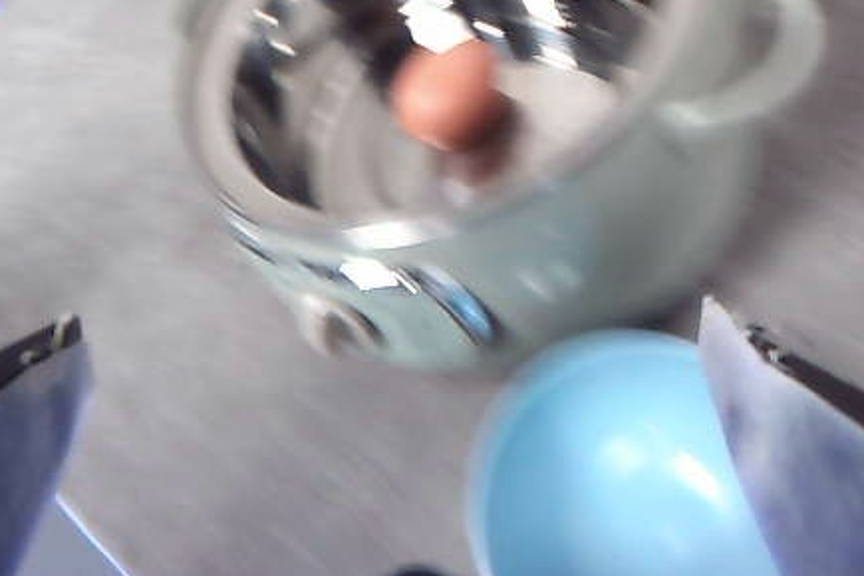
With respect to the fingers, the brown egg @ 449,102 is located on the right.
The arm's lateral step to align the jaws with the blue plate @ 612,527 is 0.082 meters to the right.
In the gripper's frame, the blue plate @ 612,527 sits relative to its pointing line, up or down, at 0.187 meters down.
Along the gripper's pointing direction, the brown egg @ 449,102 lies ahead of the fingertips by 0.278 meters.
